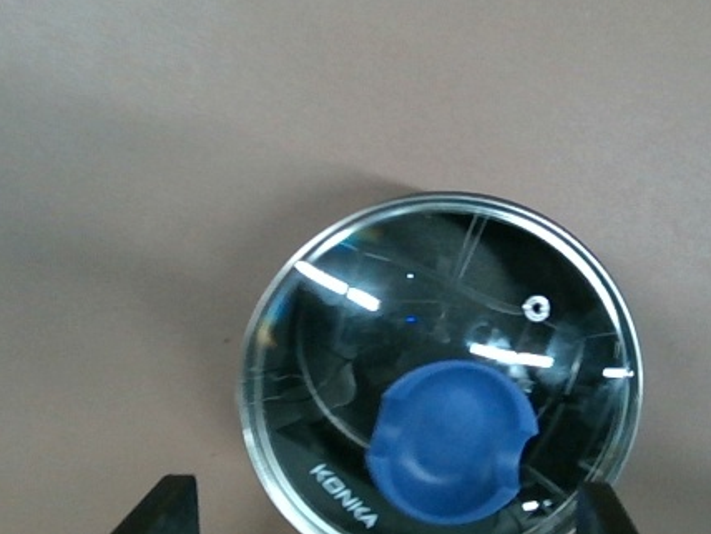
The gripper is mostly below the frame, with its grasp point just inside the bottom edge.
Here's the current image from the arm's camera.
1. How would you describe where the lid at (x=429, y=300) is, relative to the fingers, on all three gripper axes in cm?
1.0 centimeters to the right / 3.5 centimeters up / 15.7 centimeters forward
